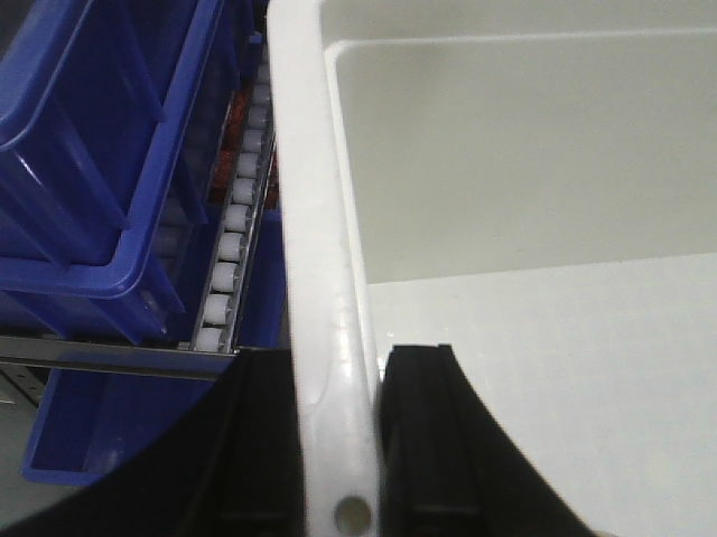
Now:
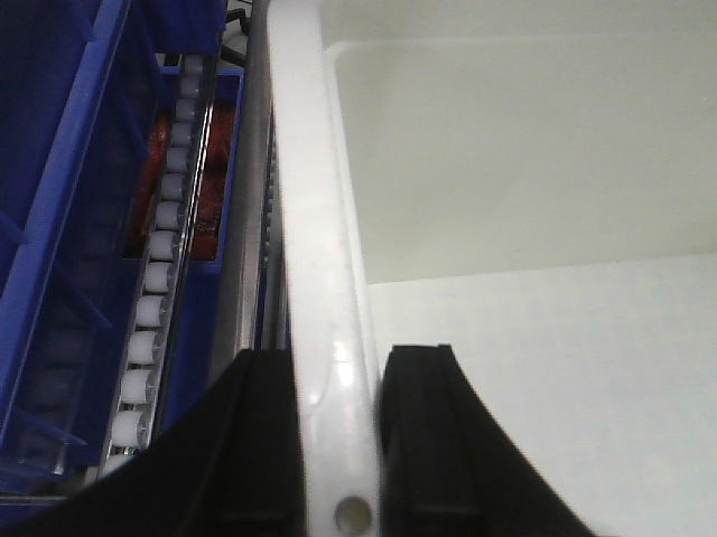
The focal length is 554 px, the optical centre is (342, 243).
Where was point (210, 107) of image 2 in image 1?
hidden
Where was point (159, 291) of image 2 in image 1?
[244, 203]
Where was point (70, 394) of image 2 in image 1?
[176, 268]
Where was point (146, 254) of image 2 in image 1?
[234, 172]
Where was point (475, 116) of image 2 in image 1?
out of view
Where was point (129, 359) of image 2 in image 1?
[219, 254]
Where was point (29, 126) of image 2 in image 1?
[166, 35]
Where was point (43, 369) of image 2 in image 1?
[162, 237]
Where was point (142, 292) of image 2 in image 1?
[230, 203]
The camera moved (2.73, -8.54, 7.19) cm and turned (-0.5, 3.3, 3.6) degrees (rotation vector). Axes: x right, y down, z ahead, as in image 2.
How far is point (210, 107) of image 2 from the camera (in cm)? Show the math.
Same point in image 1: hidden, so can't triangulate
Depth ~ 65.9 cm
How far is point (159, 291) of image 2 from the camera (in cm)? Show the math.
Same point in image 1: (244, 203)
Lens distortion: small
Without the rotation = (244, 203) rotated by (0.5, -3.3, -3.6) degrees = (208, 205)
Disparity in y = 205 - 291 = -86 px
Pixels from centre = 205 - 243 = -38 px
Depth = (focal length * move down - pixels from centre * move ahead) / disparity = (554 * (-8.54) - (-38) * 7.19) / (-86) = (-4731.16 - (-273.22)) / (-86) = -4457.94 / (-86) = 51.8 cm
